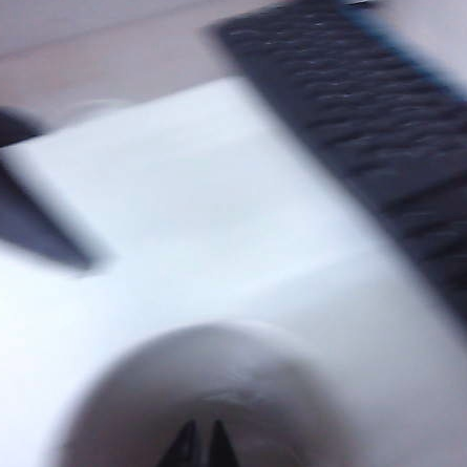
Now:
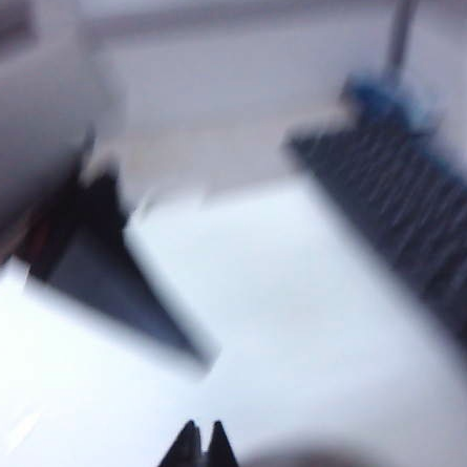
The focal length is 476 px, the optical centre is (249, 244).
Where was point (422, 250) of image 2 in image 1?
[349, 122]
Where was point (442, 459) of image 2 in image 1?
[374, 319]
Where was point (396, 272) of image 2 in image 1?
[323, 147]
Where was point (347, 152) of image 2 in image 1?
[270, 31]
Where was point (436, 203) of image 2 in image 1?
[363, 73]
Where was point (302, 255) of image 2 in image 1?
[229, 145]
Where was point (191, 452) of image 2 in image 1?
on the gripper
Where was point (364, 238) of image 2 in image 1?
[291, 118]
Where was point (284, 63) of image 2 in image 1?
out of view
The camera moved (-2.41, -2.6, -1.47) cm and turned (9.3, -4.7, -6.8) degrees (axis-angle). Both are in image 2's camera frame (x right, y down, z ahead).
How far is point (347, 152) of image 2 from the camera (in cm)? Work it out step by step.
In image 1: (270, 31)
Lens distortion: small
Corrected for the turn = (270, 31) rotated by (-9.3, 4.7, 6.8) degrees = (327, 123)
Parallax in y = 123 - 152 = -29 px
Pixels from centre = 123 - 244 = -121 px
Depth = (focal length * move down - pixels from centre * move ahead) / parallax = (476 * (-2.6) - (-121) * (-1.47)) / (-29) = (-1237.6 - 177.87) / (-29) = -1415.47 / (-29) = 48.8 cm
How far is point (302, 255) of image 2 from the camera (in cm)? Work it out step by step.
In image 1: (229, 145)
Lens distortion: small
Corrected for the turn = (229, 145) rotated by (-9.3, 4.7, 6.8) degrees = (275, 224)
Parallax in y = 224 - 255 = -31 px
Pixels from centre = 224 - 244 = -20 px
Depth = (focal length * move down - pixels from centre * move ahead) / parallax = (476 * (-2.6) - (-20) * (-1.47)) / (-31) = (-1237.6 - 29.4) / (-31) = -1267 / (-31) = 40.9 cm
